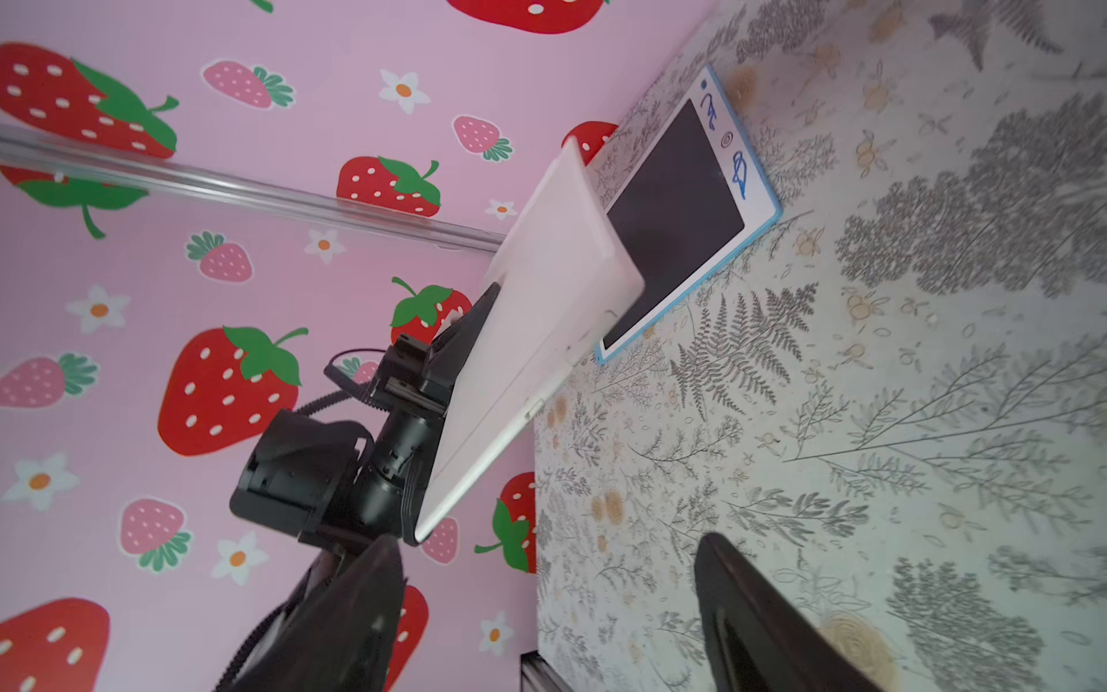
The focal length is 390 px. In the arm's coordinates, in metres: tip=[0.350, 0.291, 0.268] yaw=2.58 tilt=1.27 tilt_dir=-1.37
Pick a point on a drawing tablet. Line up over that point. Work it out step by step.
Drawing tablet: at (676, 223)
Going straight down, the gripper lands at: (1015, 521)
Offset right in the picture ≈ -0.186 m
Offset up in the picture ≈ 0.266 m
Picture right, in the arm's axes = (cos(yaw), sin(yaw)) = (cos(2.58), sin(2.58)) = (-0.846, 0.533)
Picture up, in the arm's axes = (-sin(yaw), cos(yaw)) = (-0.533, -0.846)
Move = offset right · picture right + offset up · picture up = -0.186 · (-0.846, 0.533) + 0.266 · (-0.533, -0.846) = (0.016, -0.324) m
Goal = tip + move = (0.350, 0.291) + (0.016, -0.324) = (0.366, -0.033) m
Distance to move = √(0.016² + (-0.324)²) = 0.324 m
Lined up to begin with (within 0.02 m)? 0.324 ≥ 0.02, so no
